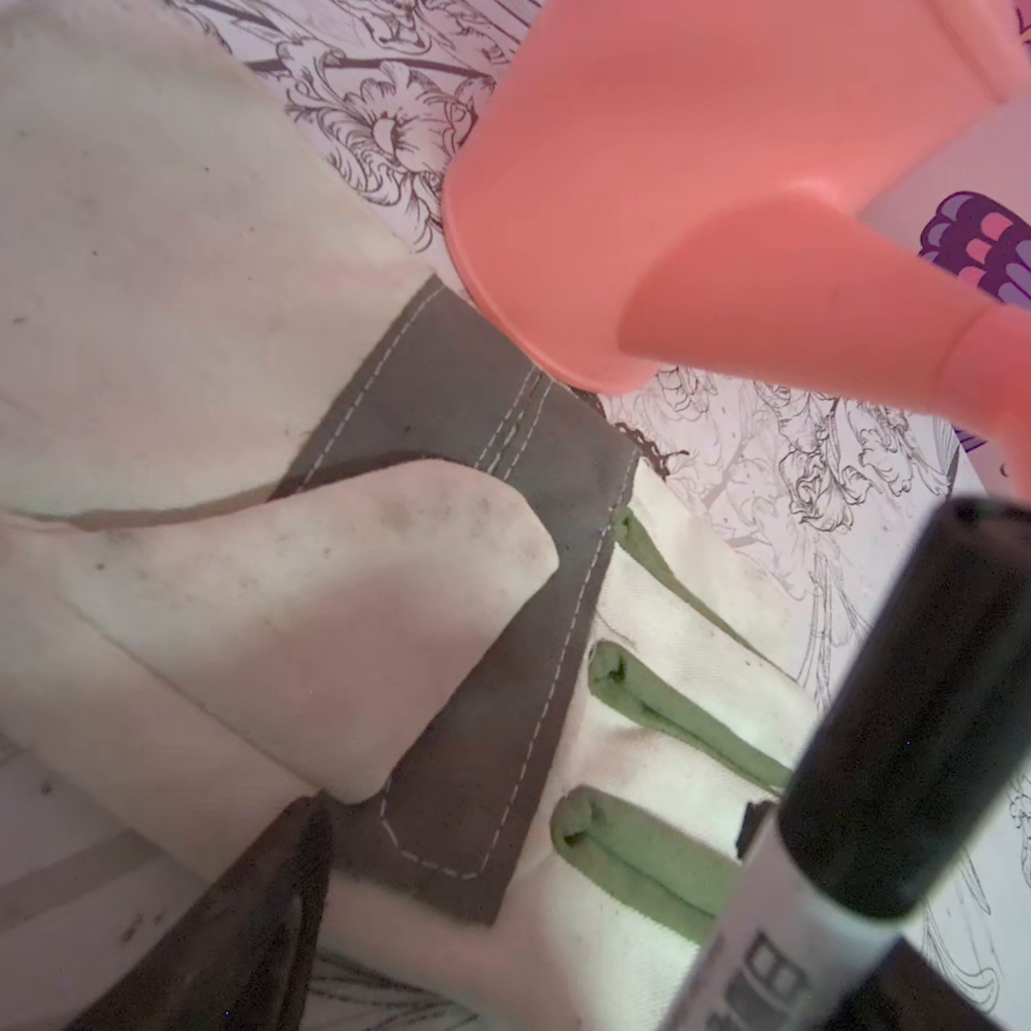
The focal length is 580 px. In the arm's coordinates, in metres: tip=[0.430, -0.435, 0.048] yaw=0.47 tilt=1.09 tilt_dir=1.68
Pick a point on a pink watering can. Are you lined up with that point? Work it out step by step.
Pink watering can: at (679, 152)
Going straight down, the gripper lands at: (464, 841)
Gap right in the image: about 0.009 m
Gap up in the image: about 0.124 m
Image right, in the arm's axes = (cos(yaw), sin(yaw)) = (cos(0.47), sin(0.47)) = (0.892, 0.453)
Image up, in the arm's axes = (-sin(yaw), cos(yaw)) = (-0.453, 0.892)
Move = gap right * image right + gap up * image up = 0.009 * (0.892, 0.453) + 0.124 * (-0.453, 0.892) = (-0.048, 0.115) m
Target = tip + move = (0.430, -0.435) + (-0.048, 0.115) = (0.382, -0.320) m
Distance to move = sqrt((-0.048)^2 + 0.115^2) = 0.125 m
Lined up (within 0.02 m)? 0.125 >= 0.02, so no
